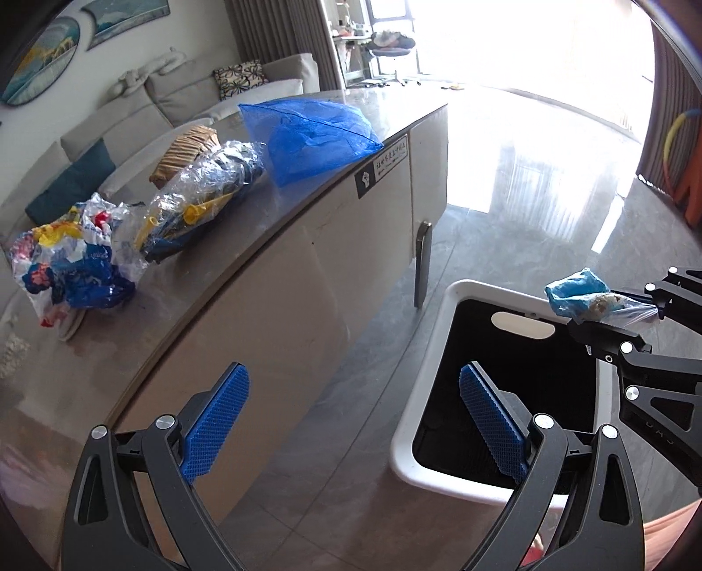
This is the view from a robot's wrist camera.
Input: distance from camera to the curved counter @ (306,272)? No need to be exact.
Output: It's roughly 223mm from the lens.
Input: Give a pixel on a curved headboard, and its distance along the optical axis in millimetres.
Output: This image doesn't seem to have a curved headboard in it.
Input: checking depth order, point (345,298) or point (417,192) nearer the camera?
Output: Pretty sure it's point (345,298).
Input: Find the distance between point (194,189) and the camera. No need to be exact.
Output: Somewhere near 148mm.
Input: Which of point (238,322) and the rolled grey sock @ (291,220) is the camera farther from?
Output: I can't answer that: there isn't a rolled grey sock in the photo.
